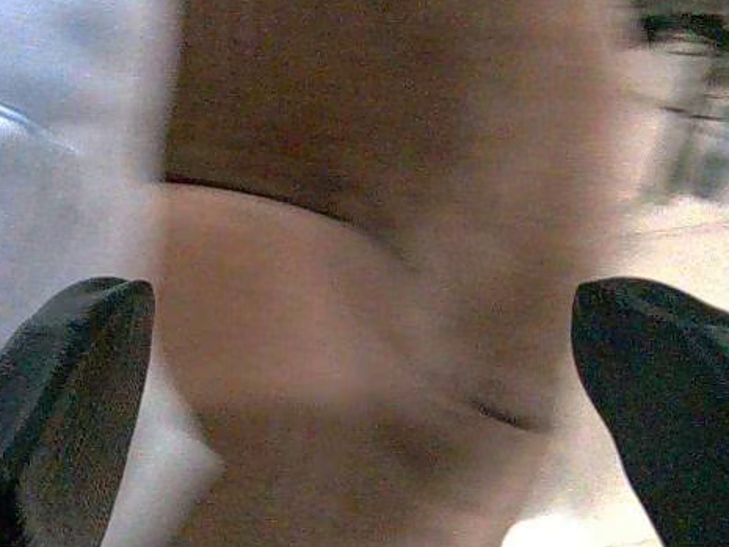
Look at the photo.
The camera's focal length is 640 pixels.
Prompt: Of the spot at pixel [35, 76] and the spot at pixel [525, 88], which is a longer way from the camera?
Response: spot at pixel [525, 88]

Prompt: distance camera the spot at pixel [685, 301]
In metres, please.
Response: 0.089

Prompt: Tell me the depth offset from the spot at pixel [88, 494] to the spot at pixel [206, 441]. In metres, please.
Response: 0.454

Prompt: how far away is the spot at pixel [518, 237] from the camera in this shot
In metres, please.
Response: 0.474

Prompt: Are the camera and the spot at pixel [508, 351] separated by more than 1 metre? Reply YES or NO.
Response: NO.

